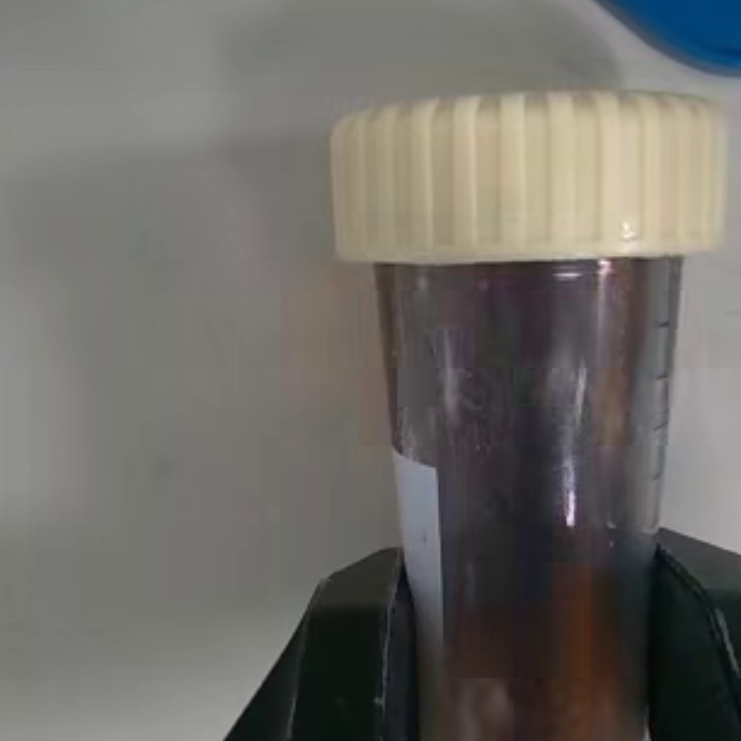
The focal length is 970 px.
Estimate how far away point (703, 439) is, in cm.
10.9
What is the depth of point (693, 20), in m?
0.094
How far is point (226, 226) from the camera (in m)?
0.100
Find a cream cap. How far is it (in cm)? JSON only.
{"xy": [509, 175], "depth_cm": 7.2}
